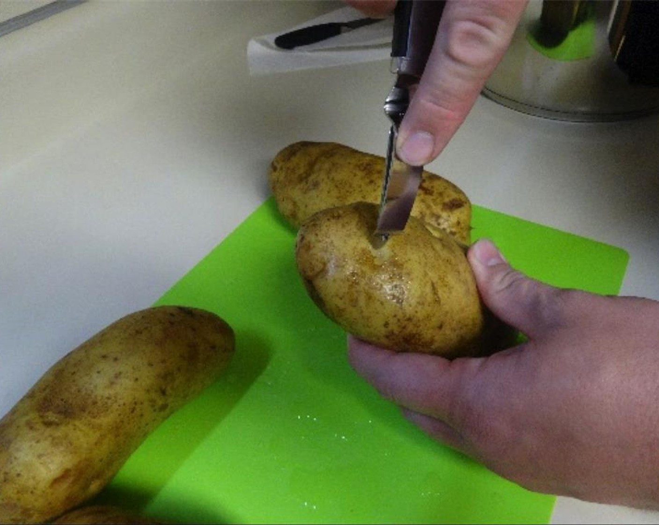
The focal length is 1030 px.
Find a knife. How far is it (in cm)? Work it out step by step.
Pixel: (319, 33)
Edge pixels: (274, 43), (383, 18)
Size in the image = √((383 − 274)² + (43 − 18)²) = 112 px
Physical size ≈ 8.3 cm
Depth = focal length × physical size ÷ size in the image = 1030 × 8.3 ÷ 112 = 76.3 cm
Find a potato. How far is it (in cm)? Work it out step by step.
Pixel: (396, 284)
Edge pixels: (297, 234), (507, 343)
Size in the image = √((507 − 297)² + (343 − 234)²) = 237 px
Physical size ≈ 10.6 cm
Depth = focal length × physical size ÷ size in the image = 1030 × 10.6 ÷ 237 = 46.1 cm
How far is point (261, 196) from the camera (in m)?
0.624
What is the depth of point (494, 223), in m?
0.603
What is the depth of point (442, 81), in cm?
41.3
